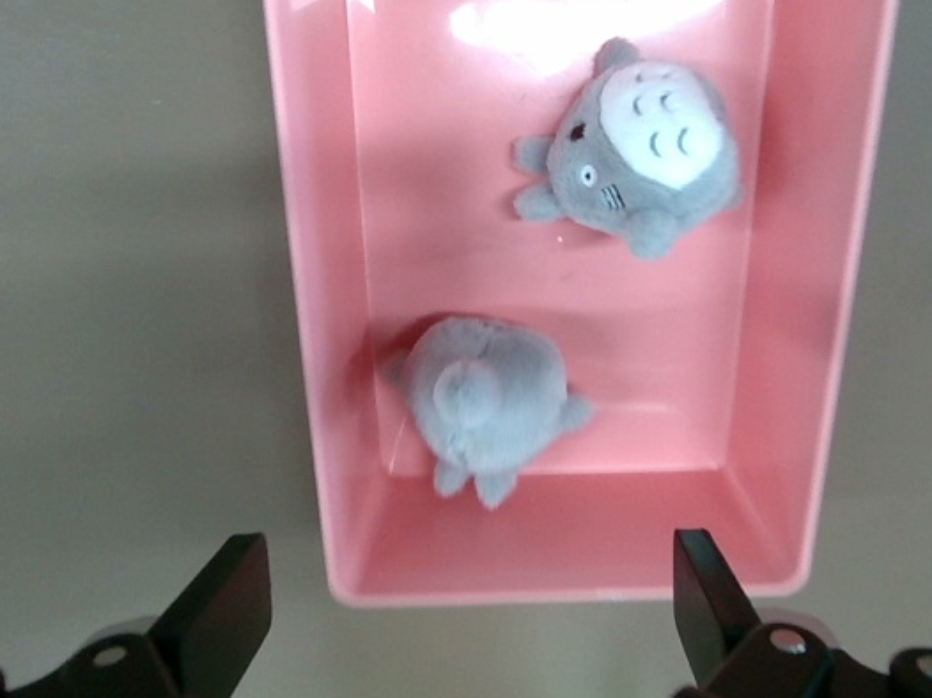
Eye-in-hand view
fingertips → the pink bin at 443,15:
10.7 in.
the grey plush toy at 640,165 left or right of hand:
Right.
Gripper-view vertical move to the grey plush toy at 640,165:
Up.
